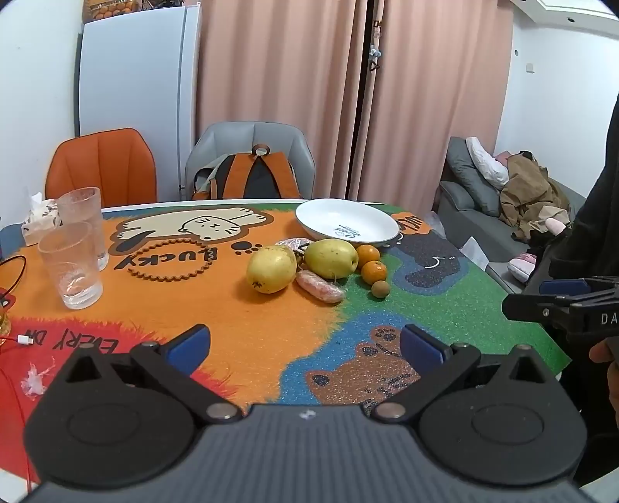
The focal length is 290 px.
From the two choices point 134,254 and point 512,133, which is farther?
point 512,133

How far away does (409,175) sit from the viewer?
6.586 feet

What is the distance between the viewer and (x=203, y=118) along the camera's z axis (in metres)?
1.451

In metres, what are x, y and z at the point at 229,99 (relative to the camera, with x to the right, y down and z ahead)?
(-0.451, -0.925, 1.459)

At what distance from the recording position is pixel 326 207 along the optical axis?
63.0 cm

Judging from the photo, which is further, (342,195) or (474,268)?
(342,195)

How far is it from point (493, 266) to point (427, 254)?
0.887 metres

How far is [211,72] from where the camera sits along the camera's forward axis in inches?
52.12

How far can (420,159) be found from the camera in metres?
1.960

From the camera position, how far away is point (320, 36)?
4.423 ft

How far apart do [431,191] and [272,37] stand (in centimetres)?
166.7

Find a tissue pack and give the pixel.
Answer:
(37, 221)

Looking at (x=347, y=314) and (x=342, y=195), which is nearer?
(x=347, y=314)

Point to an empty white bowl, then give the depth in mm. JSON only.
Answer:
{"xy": [381, 228], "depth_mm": 588}

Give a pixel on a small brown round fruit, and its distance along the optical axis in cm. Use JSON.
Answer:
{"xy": [380, 289], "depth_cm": 40.5}

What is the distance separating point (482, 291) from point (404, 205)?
5.978 feet

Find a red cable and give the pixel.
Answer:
(9, 338)

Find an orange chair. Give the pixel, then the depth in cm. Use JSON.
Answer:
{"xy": [103, 166], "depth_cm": 90.8}

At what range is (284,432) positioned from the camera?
5.3 centimetres

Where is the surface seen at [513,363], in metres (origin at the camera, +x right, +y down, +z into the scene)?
(0.067, 0.034, 0.070)

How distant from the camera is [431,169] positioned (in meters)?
2.049

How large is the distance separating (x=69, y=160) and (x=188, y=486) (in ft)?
4.102

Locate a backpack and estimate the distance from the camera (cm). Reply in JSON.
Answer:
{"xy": [248, 174], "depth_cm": 92.3}
